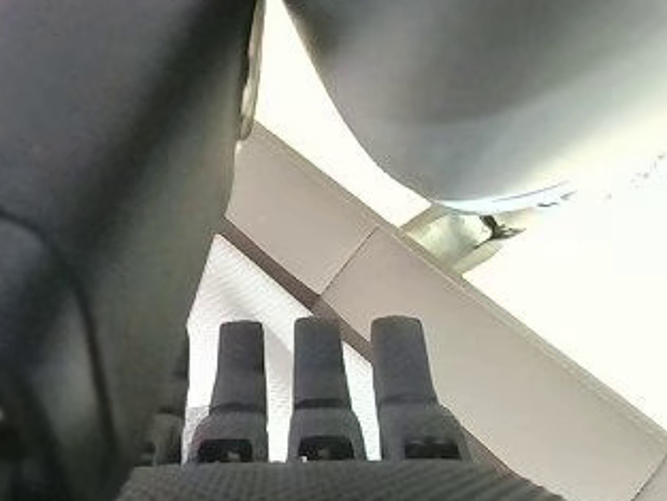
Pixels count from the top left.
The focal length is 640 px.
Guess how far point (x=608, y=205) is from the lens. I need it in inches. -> Around 23.9 in.
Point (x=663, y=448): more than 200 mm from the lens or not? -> yes
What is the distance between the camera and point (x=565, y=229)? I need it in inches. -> It's roughly 24.0 in from the lens.
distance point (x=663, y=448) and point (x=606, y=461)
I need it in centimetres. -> 3.7 cm or so.
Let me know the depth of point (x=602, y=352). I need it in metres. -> Roughly 0.611 m.
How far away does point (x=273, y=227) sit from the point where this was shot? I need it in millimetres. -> Roughly 442 mm from the viewpoint.
